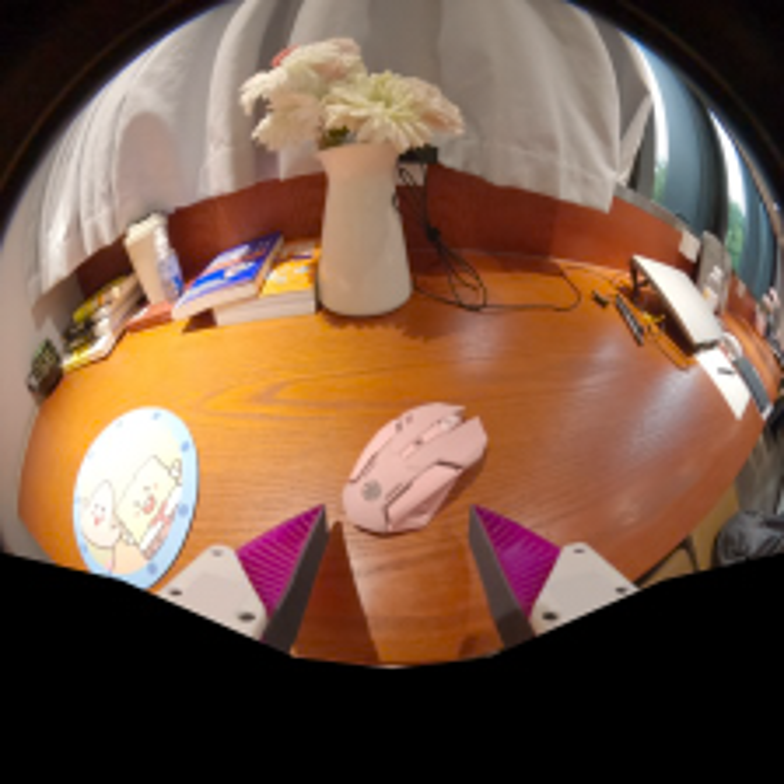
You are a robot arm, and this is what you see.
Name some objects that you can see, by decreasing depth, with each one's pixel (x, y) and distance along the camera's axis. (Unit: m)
book: [159, 313]; 0.386 m
book: [288, 288]; 0.369 m
book: [236, 274]; 0.369 m
white vase: [362, 264]; 0.337 m
pink computer mouse: [407, 470]; 0.193 m

